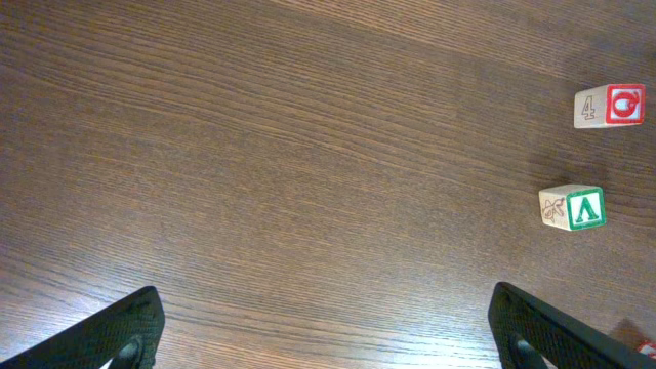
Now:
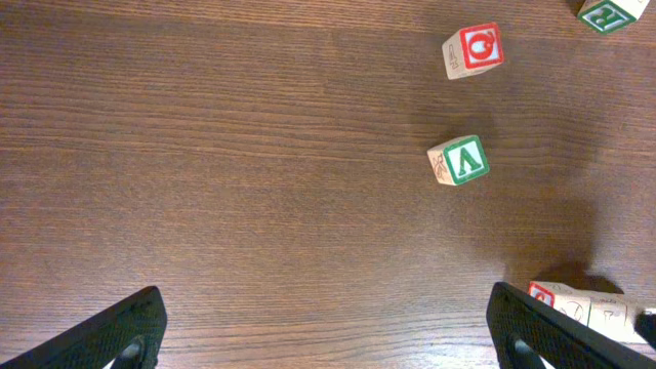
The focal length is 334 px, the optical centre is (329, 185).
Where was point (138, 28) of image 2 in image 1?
[297, 20]
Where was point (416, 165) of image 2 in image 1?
[526, 202]
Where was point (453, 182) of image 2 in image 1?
[568, 228]
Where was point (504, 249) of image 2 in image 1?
[590, 299]
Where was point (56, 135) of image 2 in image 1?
[199, 106]
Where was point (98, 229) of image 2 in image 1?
[218, 202]
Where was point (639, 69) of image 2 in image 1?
out of view
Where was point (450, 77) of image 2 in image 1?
[577, 126]
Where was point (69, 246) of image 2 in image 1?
[187, 213]
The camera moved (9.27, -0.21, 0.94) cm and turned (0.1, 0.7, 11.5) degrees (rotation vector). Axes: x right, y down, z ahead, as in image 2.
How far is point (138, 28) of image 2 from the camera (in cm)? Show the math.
Match in image 1: (297, 20)
Lens distortion: small
Without the rotation = (297, 20) rotated by (-0.1, -0.7, -11.5) degrees = (261, 31)
Parallax in x = 261 − 138 = 123 px
Pixels from centre = 261 − 329 = -68 px
Depth = (focal length × move right − pixels from centre × move ahead) ÷ parallax = (334 × 9.27 − (-68) × 0.94) ÷ 123 = (3096.18 − (-63.92)) ÷ 123 = 3160.1 ÷ 123 = 25.7 cm
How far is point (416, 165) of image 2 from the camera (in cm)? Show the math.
Match in image 1: (526, 202)
Lens distortion: small
Without the rotation = (526, 202) rotated by (-0.1, -0.7, -11.5) degrees = (520, 164)
Parallax in x = 520 − 416 = 104 px
Pixels from centre = 520 − 329 = 191 px
Depth = (focal length × move right − pixels from centre × move ahead) ÷ parallax = (334 × 9.27 − 191 × 0.94) ÷ 104 = (3096.18 − 179.54) ÷ 104 = 2916.64 ÷ 104 = 28.0 cm
